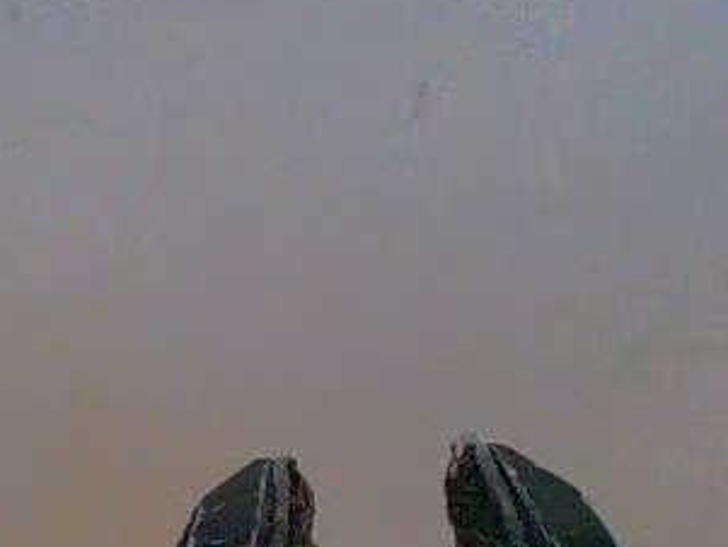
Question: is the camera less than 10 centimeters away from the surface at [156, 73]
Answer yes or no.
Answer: No.

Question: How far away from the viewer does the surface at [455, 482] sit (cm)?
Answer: About 10.4 centimeters.

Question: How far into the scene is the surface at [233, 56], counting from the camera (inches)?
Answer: About 7.6 inches.

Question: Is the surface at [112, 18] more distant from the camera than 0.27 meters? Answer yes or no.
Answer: No.

